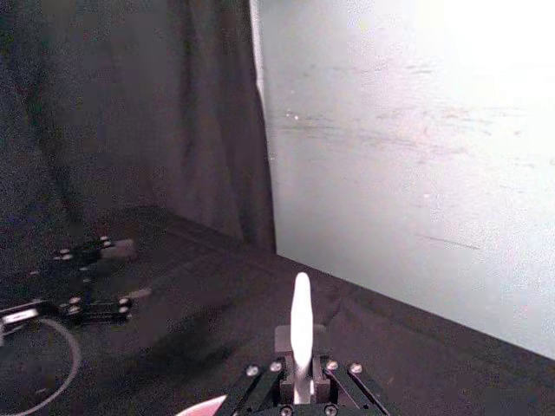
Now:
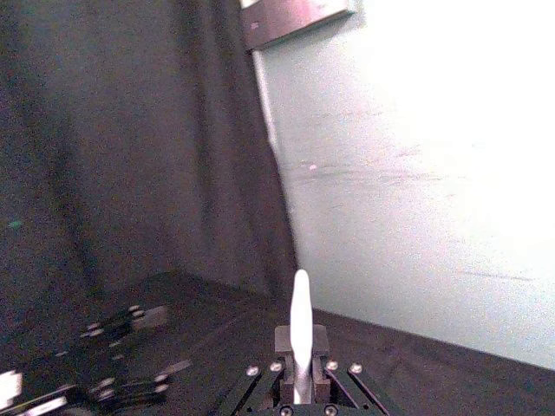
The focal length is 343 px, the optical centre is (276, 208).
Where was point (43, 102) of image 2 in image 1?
[18, 16]
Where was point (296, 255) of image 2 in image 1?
[272, 201]
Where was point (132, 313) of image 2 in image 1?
[102, 242]
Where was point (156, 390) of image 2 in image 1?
[119, 311]
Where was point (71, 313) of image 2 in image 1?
[49, 235]
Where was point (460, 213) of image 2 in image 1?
[426, 181]
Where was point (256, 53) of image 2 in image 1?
out of view
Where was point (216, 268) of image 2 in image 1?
[193, 206]
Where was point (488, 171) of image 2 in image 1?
[458, 144]
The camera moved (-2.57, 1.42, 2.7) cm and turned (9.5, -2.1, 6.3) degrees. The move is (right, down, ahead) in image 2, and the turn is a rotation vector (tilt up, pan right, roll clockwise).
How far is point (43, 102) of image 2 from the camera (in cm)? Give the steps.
In image 1: (18, 16)
Lens distortion: small
With the camera's turn undone = (18, 16) rotated by (-9.5, 2.1, -6.3) degrees = (39, 114)
Shift in y = 114 - 102 = 12 px
Pixels from centre = 114 - 208 = -94 px
Depth = (focal length * move down - pixels from centre * move ahead) / shift = (343 * 1.42 - (-94) * 2.7) / 12 = (487.06 - (-253.8)) / 12 = 740.86 / 12 = 61.7 cm
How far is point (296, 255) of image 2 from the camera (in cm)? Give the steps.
In image 1: (272, 201)
Lens distortion: small
With the camera's turn undone = (272, 201) rotated by (-9.5, 2.1, -6.3) degrees = (287, 258)
Shift in x = 287 - 296 = -9 px, too small to triangulate
Depth by eye ≈ 90.4 cm
